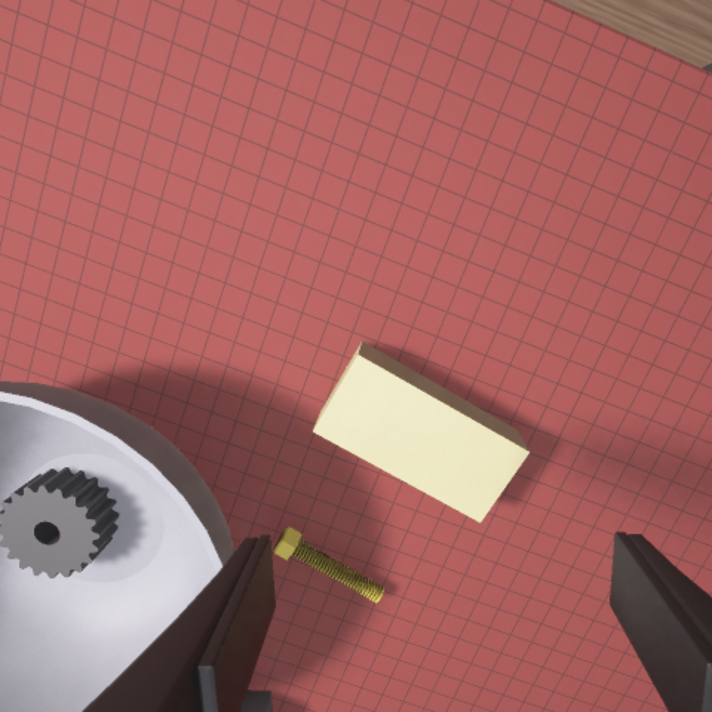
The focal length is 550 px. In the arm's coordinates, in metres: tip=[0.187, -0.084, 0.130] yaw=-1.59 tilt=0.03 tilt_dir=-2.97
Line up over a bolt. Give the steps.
Bolt: at (325, 562)
Going straight down, the gripper lands at: (423, 415)
Error right in the image ≈ -0.045 m
Error up in the image ≈ -0.076 m
Image right, in the arm's axes = (cos(yaw), sin(yaw)) = (cos(-1.59), sin(-1.59)) = (-0.019, -1.000)
Image up, in the arm's axes = (-sin(yaw), cos(yaw)) = (1.000, -0.019)
Move = error right × image right + error up × image up = -0.045 × (-0.019, -1.000) + (-0.076) × (1.000, -0.019) = (-0.075, 0.046) m
New position = tip + move = (0.187, -0.084) + (-0.075, 0.046) = (0.112, -0.038) m
Distance to move = √((-0.075)² + 0.046²) = 0.088 m
Lined up to begin with (within 0.02 m)? 0.088 ≥ 0.02, so no
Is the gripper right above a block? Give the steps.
Block: at (422, 433)
Going straight down, the gripper lands at: (423, 415)
Error right in the image ≈ -0.001 m
Error up in the image ≈ -0.008 m
Image right, in the arm's axes = (cos(yaw), sin(yaw)) = (cos(-1.59), sin(-1.59)) = (-0.019, -1.000)
Image up, in the arm's axes = (-sin(yaw), cos(yaw)) = (1.000, -0.019)
Move = error right × image right + error up × image up = -0.001 × (-0.019, -1.000) + (-0.008) × (1.000, -0.019) = (-0.008, 0.001) m
New position = tip + move = (0.187, -0.084) + (-0.008, 0.001) = (0.179, -0.083) m
Distance to move = √((-0.008)² + 0.001²) = 0.008 m
Lined up (within 0.02 m)? 0.008 < 0.02, so yes
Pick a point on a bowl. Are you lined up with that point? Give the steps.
Bowl: at (24, 617)
Going straight down, the gripper lands at: (423, 415)
Error right in the image ≈ -0.181 m
Error up in the image ≈ -0.098 m
Image right, in the arm's axes = (cos(yaw), sin(yaw)) = (cos(-1.59), sin(-1.59)) = (-0.019, -1.000)
Image up, in the arm's axes = (-sin(yaw), cos(yaw)) = (1.000, -0.019)
Move = error right × image right + error up × image up = -0.181 × (-0.019, -1.000) + (-0.098) × (1.000, -0.019) = (-0.095, 0.183) m
New position = tip + move = (0.187, -0.084) + (-0.095, 0.183) = (0.092, 0.099) m
Distance to move = √((-0.095)² + 0.183²) = 0.206 m
Lined up (within 0.02 m)? 0.206 ≥ 0.02, so no
